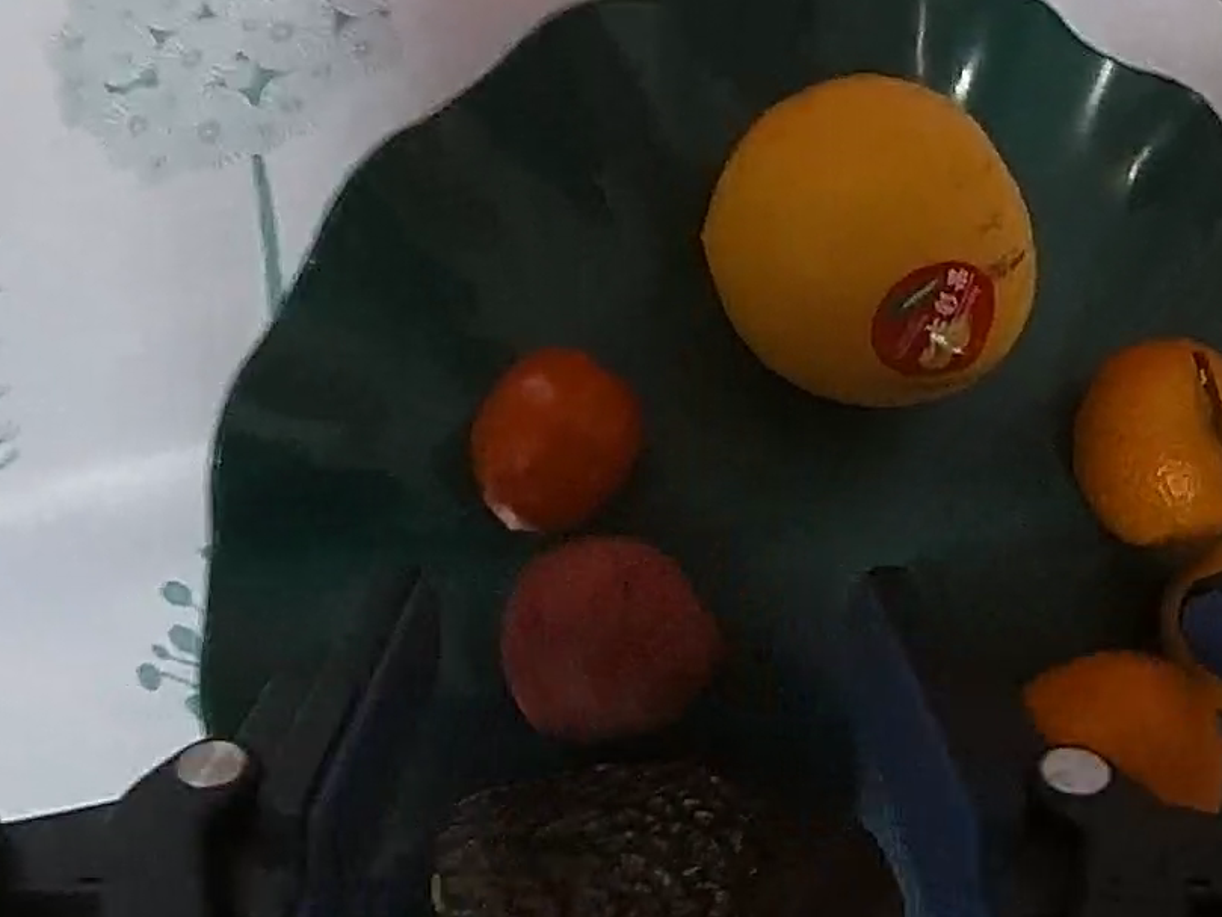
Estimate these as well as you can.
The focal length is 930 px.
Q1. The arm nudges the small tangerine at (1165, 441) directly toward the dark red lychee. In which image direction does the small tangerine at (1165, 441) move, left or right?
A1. left

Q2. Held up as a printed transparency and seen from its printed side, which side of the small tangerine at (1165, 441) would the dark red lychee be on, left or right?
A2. left

